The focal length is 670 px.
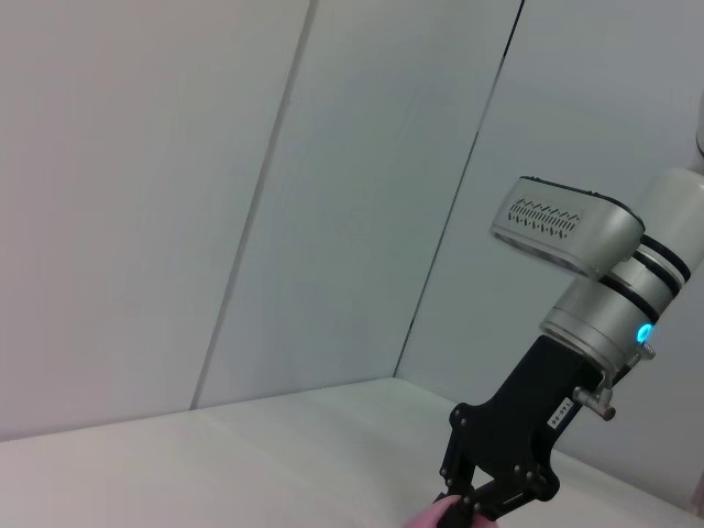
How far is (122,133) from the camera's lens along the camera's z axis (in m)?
0.452

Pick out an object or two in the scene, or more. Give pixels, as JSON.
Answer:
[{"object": "peach", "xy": [432, 518]}]

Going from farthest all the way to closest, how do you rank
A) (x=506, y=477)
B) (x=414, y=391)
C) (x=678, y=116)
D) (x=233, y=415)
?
(x=414, y=391), (x=678, y=116), (x=233, y=415), (x=506, y=477)

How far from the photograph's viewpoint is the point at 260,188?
1.897 feet

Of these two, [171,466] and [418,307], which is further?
[418,307]

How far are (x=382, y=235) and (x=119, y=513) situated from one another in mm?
448

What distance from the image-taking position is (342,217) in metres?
0.697

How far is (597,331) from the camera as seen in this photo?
1.293ft

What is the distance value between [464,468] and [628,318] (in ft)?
0.453

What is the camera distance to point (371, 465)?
601mm

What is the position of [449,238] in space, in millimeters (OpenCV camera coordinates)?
(142, -39, 906)

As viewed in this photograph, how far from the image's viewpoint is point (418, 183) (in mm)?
806

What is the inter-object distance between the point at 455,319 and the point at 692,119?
0.366 m

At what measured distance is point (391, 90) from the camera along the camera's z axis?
69.2cm

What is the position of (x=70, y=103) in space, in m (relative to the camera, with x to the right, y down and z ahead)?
(-0.168, -0.101, 0.416)

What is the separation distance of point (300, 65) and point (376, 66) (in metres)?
0.115

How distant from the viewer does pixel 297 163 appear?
608mm

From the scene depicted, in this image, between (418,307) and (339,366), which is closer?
(339,366)
